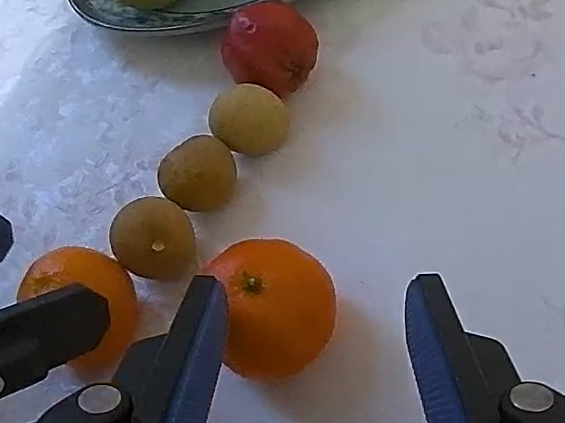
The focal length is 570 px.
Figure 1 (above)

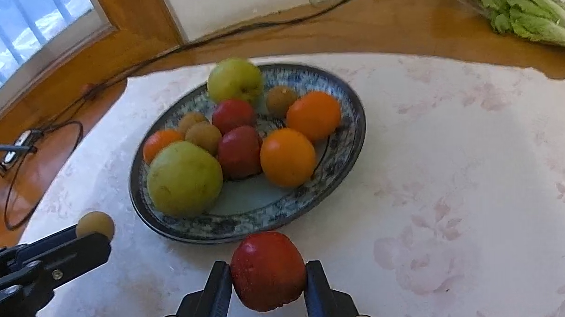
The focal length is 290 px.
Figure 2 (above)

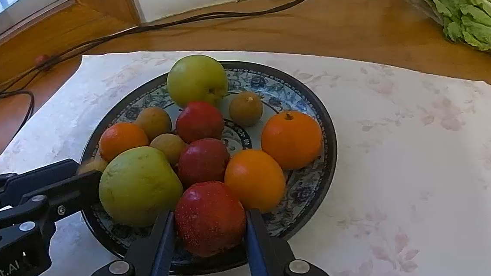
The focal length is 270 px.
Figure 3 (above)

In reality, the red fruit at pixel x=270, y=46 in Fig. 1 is 3.4 centimeters wide.
